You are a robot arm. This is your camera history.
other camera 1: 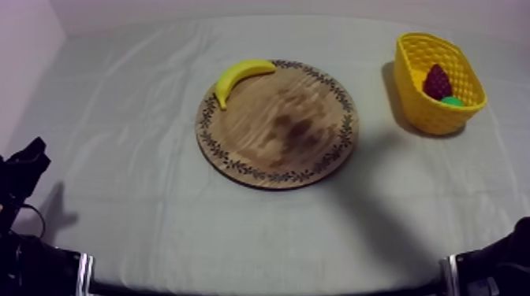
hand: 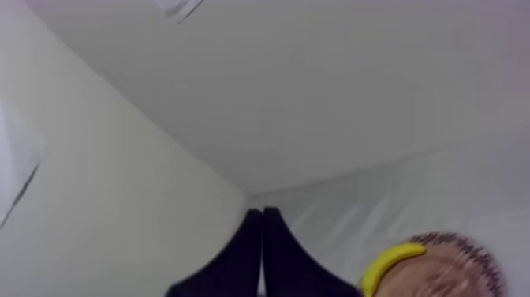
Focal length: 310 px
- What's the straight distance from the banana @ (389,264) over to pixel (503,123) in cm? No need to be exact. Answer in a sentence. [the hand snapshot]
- They're about 38 cm apart.
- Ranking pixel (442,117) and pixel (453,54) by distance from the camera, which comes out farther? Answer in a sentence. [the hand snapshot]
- I think pixel (442,117).
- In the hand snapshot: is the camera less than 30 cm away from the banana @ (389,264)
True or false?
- False
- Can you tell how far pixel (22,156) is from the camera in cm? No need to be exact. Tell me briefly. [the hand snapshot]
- Approximately 57 cm.
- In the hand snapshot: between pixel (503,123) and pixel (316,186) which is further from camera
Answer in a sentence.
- Pixel (316,186) is further away.
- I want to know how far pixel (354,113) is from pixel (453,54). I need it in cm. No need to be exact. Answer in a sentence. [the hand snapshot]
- I'd say 25 cm.
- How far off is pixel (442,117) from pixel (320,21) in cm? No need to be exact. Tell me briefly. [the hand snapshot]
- Around 32 cm.
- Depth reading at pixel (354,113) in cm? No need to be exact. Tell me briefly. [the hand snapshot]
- 65 cm or so.
